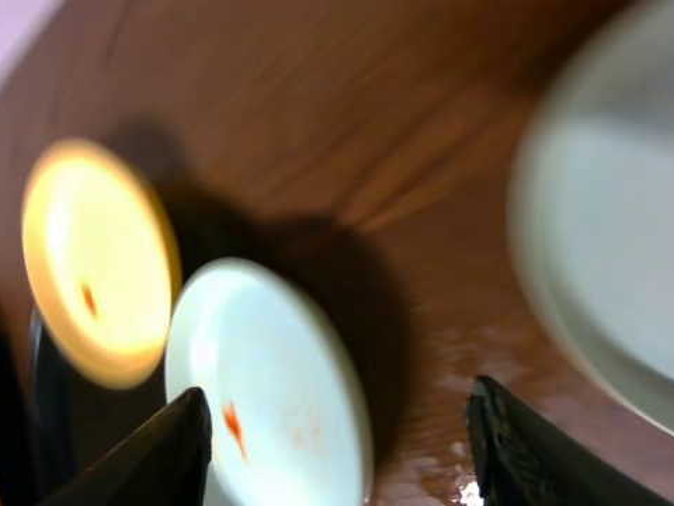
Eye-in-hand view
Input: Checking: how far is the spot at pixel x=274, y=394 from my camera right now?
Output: 29.0cm
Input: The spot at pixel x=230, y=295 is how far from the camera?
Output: 29.7cm
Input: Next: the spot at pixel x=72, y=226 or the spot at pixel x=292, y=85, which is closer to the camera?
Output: The spot at pixel x=292, y=85
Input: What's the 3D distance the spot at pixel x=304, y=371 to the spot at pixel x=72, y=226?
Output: 25.0cm
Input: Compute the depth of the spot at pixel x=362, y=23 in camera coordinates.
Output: 26.2cm
